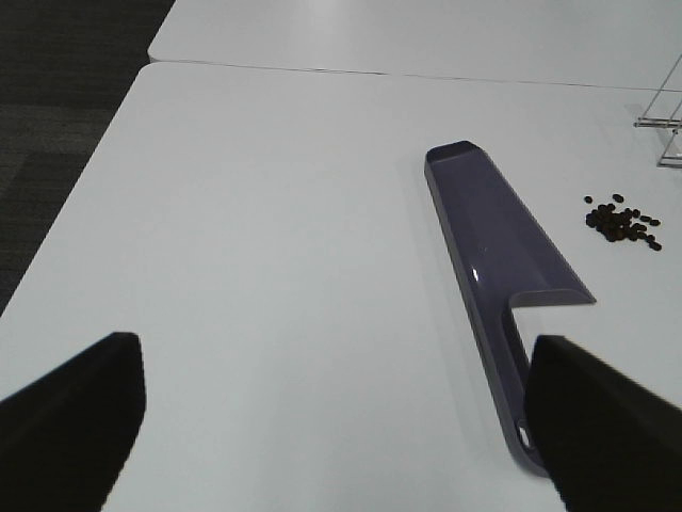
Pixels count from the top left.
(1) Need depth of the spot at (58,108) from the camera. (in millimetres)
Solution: ~1782 mm.
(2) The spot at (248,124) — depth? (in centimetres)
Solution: ~57.6 cm.
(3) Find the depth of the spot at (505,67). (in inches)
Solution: ~26.3 in.
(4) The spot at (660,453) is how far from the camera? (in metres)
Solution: ~0.077 m.
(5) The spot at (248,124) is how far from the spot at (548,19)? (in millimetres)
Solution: ~472 mm.
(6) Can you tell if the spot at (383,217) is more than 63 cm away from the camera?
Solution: No.
